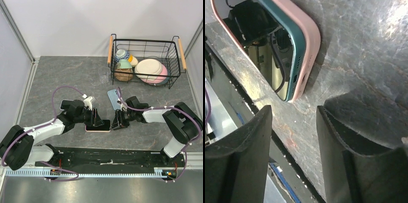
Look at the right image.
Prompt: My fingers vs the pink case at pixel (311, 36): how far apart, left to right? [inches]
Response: Roughly 0.4 inches right for the pink case at pixel (311, 36).

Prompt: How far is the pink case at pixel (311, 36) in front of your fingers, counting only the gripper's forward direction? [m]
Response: Close to 0.015 metres.

